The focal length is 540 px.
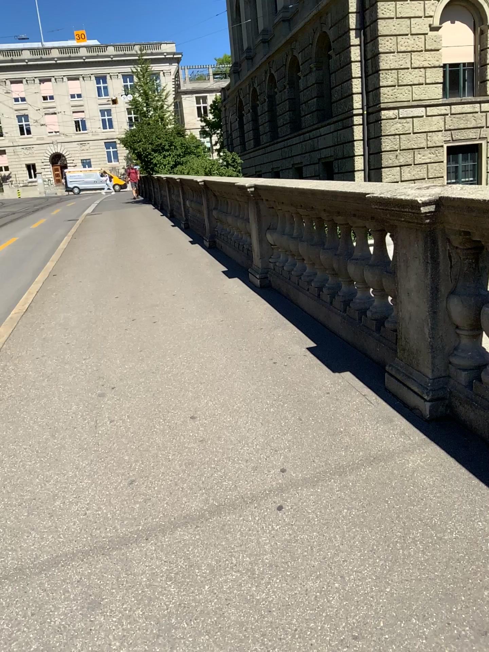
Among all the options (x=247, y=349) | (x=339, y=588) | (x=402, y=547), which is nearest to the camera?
(x=339, y=588)

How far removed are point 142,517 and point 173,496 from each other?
16 centimetres

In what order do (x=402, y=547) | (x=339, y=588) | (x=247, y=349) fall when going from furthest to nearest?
(x=247, y=349) → (x=402, y=547) → (x=339, y=588)

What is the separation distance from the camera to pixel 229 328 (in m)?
4.41

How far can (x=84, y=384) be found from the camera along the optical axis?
3621 mm

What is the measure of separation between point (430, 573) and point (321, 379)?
1.62 m

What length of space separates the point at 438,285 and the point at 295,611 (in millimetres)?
1565

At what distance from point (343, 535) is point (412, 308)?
1.23m

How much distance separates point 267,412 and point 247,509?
2.72ft

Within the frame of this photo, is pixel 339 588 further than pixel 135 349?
No

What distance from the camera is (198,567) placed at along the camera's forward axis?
1.86 meters

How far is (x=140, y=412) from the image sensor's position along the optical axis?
310 centimetres

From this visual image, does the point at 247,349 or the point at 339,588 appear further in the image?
the point at 247,349

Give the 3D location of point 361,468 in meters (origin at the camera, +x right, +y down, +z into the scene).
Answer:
(0.49, 0.61, 2.30)

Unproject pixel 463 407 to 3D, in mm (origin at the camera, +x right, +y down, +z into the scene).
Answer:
(988, 378, 2461)

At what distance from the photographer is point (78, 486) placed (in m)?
2.44

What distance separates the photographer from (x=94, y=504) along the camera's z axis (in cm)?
230

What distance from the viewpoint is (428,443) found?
2.40 metres

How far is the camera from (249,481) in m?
2.31

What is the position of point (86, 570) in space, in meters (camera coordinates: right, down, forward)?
(-0.56, 0.87, 1.92)

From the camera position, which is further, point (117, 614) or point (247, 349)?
point (247, 349)

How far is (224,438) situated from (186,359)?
1230 mm

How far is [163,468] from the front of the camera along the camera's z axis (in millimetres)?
2494
